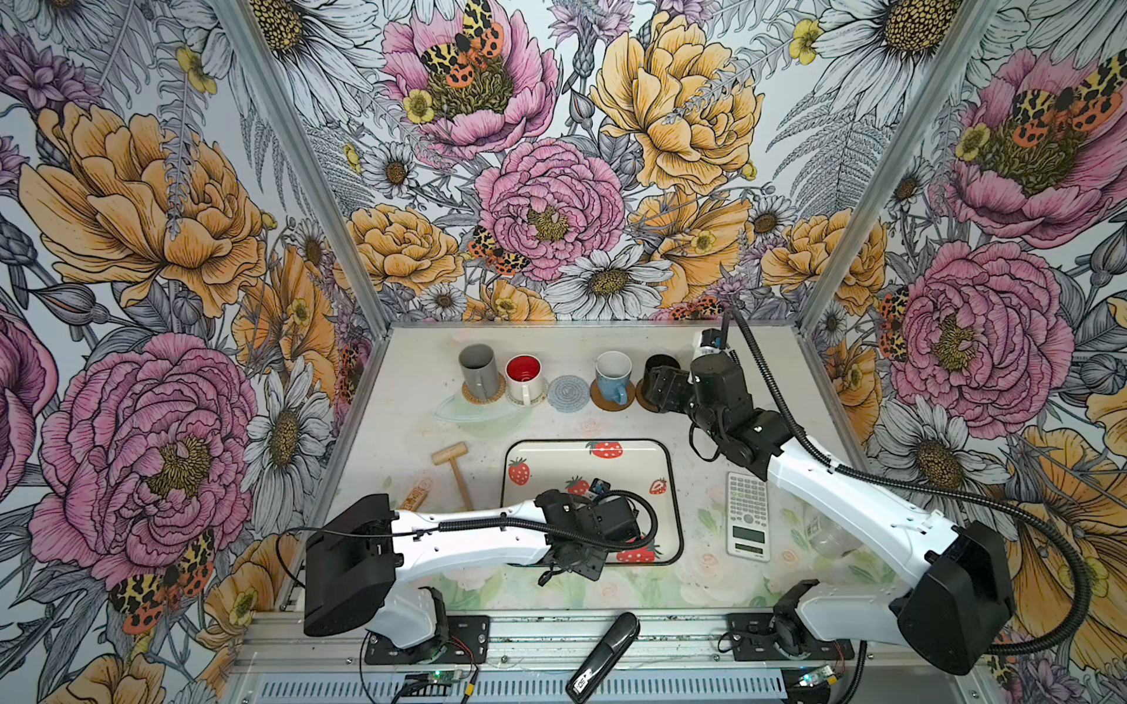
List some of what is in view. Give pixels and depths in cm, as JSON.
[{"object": "scratched brown wooden coaster", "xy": [639, 389], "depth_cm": 108.9}, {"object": "white calculator", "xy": [748, 527], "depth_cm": 86.5}]
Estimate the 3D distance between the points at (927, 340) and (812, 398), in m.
0.293
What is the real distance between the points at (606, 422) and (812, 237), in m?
0.675
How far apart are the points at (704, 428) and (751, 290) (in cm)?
69.8
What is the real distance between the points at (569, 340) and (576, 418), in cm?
26.7
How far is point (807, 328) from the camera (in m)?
1.274
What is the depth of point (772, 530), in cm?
87.0
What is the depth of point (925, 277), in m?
0.864
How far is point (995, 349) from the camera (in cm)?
72.2
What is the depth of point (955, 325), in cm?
79.5
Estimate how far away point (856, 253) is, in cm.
107.3
